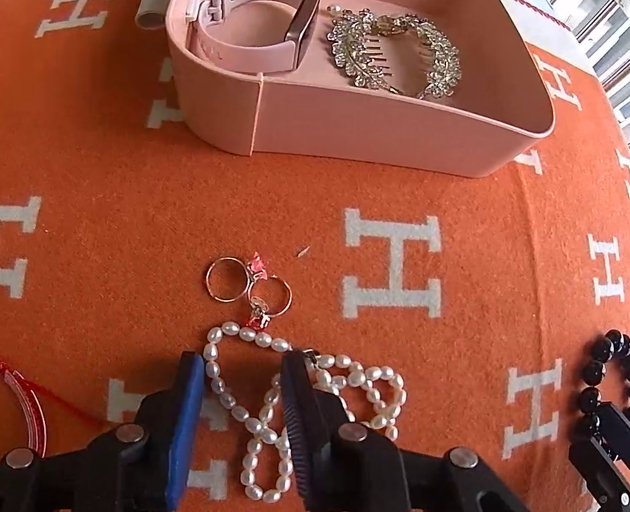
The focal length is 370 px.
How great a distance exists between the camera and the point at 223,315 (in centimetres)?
13.1

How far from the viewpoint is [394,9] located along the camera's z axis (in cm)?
19.6

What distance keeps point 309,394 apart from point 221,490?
2.40 inches

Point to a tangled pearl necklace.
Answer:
(270, 437)

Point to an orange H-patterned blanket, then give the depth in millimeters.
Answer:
(132, 171), 135 millimeters

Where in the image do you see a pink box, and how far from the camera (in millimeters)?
[374,135], 139 millimeters

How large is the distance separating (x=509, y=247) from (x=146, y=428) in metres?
0.174

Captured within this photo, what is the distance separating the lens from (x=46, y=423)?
0.103 metres

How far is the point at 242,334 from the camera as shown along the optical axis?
5.06 inches

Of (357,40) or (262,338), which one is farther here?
(357,40)

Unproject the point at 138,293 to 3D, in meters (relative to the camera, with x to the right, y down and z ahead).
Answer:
(-0.064, 0.014, 0.125)

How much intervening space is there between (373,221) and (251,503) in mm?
122

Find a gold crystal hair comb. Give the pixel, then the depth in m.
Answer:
[398, 50], 0.173 m

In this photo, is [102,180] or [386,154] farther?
[386,154]

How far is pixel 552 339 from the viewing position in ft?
0.544

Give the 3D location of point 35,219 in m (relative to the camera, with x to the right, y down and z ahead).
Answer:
(-0.113, -0.016, 0.120)

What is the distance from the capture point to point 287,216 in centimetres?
14.5

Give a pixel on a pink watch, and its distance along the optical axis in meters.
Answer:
[247, 20], 0.166 meters

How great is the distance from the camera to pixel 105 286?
12.2 cm

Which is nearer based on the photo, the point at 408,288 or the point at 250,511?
the point at 250,511

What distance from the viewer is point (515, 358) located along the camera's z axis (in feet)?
0.516

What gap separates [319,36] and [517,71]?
0.360 feet

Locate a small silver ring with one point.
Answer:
(150, 11)
